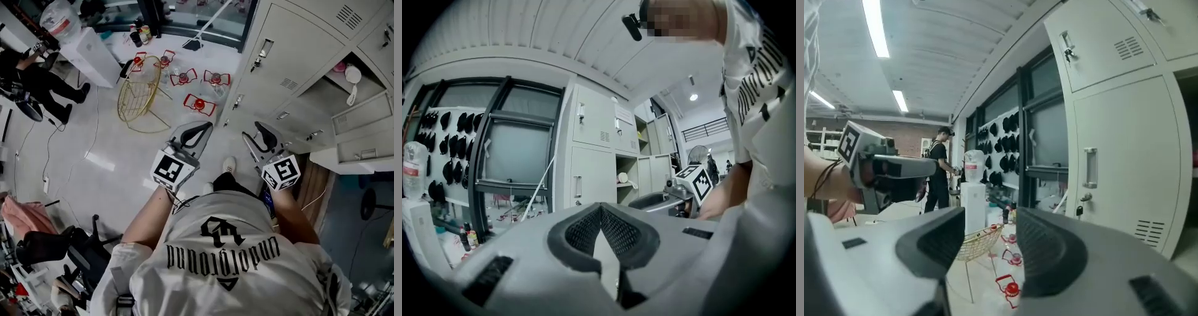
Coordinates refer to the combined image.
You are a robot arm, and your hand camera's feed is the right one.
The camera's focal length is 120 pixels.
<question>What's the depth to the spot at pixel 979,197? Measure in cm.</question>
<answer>163.2 cm</answer>
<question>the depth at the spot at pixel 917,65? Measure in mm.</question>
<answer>1539 mm</answer>
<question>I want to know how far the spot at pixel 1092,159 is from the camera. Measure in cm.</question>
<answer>28.4 cm</answer>
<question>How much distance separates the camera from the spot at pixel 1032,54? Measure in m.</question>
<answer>1.279 m</answer>
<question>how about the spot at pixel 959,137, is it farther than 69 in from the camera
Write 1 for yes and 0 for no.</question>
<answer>1</answer>
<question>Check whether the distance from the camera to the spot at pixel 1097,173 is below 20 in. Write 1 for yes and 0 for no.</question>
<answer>1</answer>
